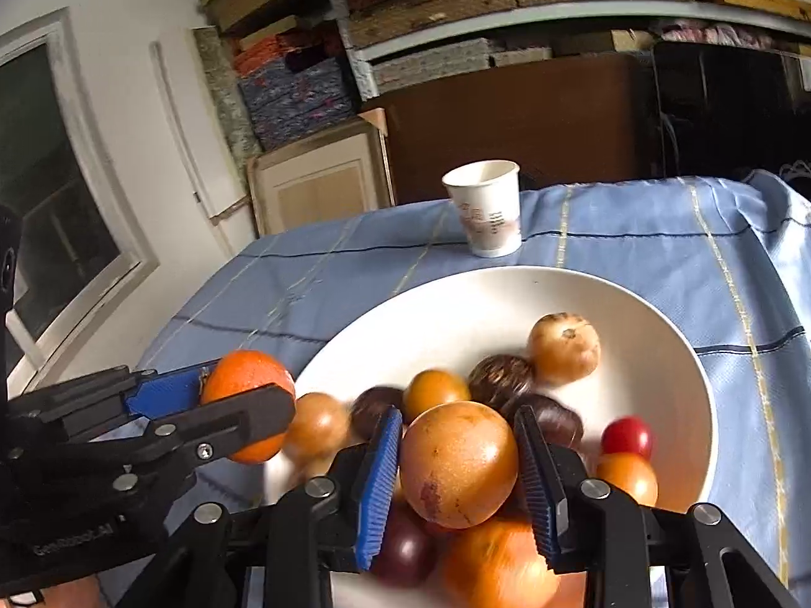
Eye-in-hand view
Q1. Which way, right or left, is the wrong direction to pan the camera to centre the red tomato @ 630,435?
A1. left

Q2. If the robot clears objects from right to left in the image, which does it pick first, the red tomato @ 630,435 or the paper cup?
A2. the red tomato

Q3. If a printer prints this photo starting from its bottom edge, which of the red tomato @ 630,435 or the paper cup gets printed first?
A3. the red tomato

